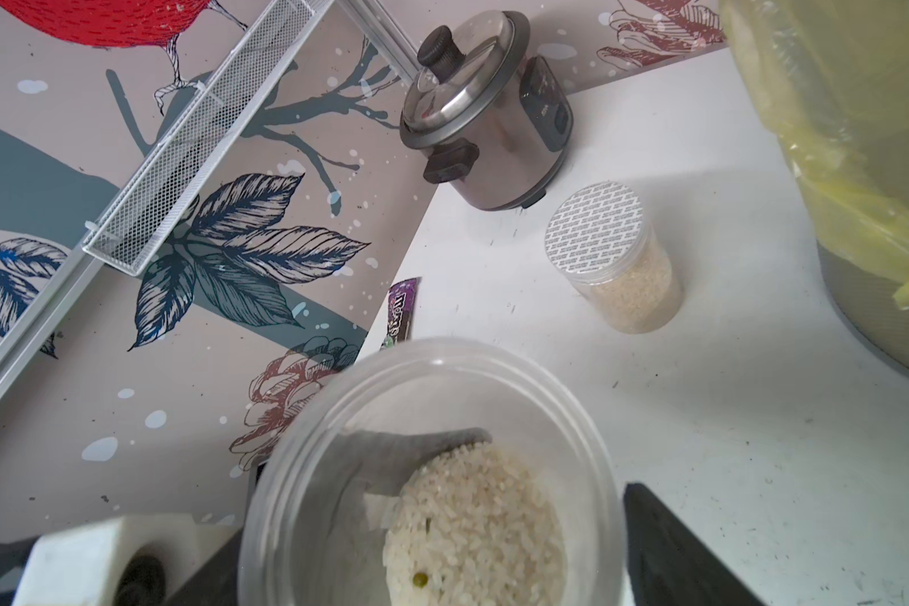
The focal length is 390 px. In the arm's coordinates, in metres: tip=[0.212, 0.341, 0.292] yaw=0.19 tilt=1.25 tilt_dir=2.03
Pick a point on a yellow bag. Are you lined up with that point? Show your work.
Yellow bag: at (896, 152)
Spot straight below the gripper: (717, 584)
Offset right in the image: about 0.136 m
Offset up in the image: about 0.097 m
Image right, in the arm's axes = (cos(yaw), sin(yaw)) = (cos(0.19), sin(0.19)) = (0.982, 0.189)
Image up, in the arm's axes = (-sin(yaw), cos(yaw)) = (-0.189, 0.982)
Move = offset right * image right + offset up * image up = 0.136 * (0.982, 0.189) + 0.097 * (-0.189, 0.982) = (0.115, 0.121) m
Goal = tip + move = (0.212, 0.341) + (0.115, 0.121) = (0.327, 0.462) m
Distance to move = sqrt(0.115^2 + 0.121^2) = 0.167 m
Lined up (within 0.02 m)? 0.167 >= 0.02, so no
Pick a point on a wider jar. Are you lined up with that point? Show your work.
Wider jar: at (611, 260)
Spot straight below the gripper: (717, 584)
Offset right in the image: about 0.019 m (as if seen from straight overhead; perspective puts the point's pixel left of the landing spot)
Offset up in the image: about 0.179 m
Image right, in the arm's axes = (cos(yaw), sin(yaw)) = (cos(0.19), sin(0.19)) = (0.982, 0.189)
Image up, in the arm's axes = (-sin(yaw), cos(yaw)) = (-0.189, 0.982)
Move = offset right * image right + offset up * image up = 0.019 * (0.982, 0.189) + 0.179 * (-0.189, 0.982) = (-0.015, 0.179) m
Goal = tip + move = (0.212, 0.341) + (-0.015, 0.179) = (0.197, 0.520) m
Distance to move = sqrt((-0.015)^2 + 0.179^2) = 0.180 m
Lined up (within 0.02 m)? 0.180 >= 0.02, so no
